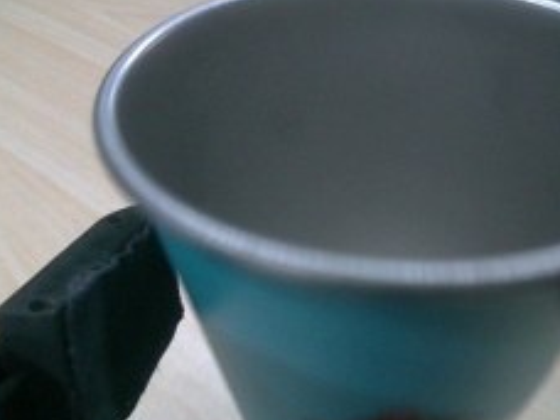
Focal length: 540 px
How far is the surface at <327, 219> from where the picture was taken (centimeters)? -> 14 centimeters.
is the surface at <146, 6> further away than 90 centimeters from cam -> No.
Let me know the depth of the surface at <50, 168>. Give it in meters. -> 0.26 meters.
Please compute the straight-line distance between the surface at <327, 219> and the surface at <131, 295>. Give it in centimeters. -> 7 centimeters.
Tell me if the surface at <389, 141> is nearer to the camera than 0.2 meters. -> Yes.
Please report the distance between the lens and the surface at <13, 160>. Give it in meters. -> 0.27 meters.
